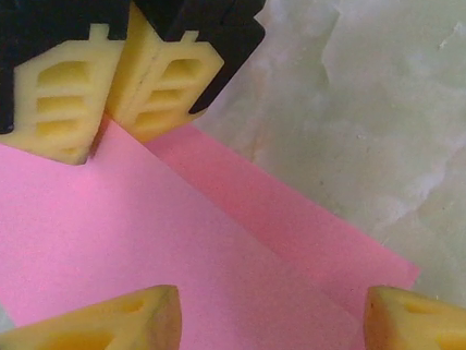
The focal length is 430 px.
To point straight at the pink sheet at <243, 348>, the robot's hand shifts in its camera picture down.
